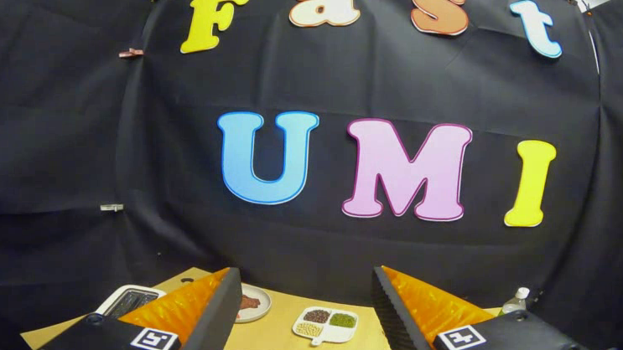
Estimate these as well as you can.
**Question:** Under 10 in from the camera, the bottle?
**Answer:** No.

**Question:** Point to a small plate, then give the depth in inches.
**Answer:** x=255, y=306, 28 in

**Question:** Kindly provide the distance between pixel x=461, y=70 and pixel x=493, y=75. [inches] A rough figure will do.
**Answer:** Roughly 4 in in a straight line.

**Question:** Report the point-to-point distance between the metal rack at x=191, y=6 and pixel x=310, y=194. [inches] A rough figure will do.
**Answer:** I don't see any metal rack in this image.

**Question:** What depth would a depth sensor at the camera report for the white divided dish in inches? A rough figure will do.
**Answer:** It's 25 in away.

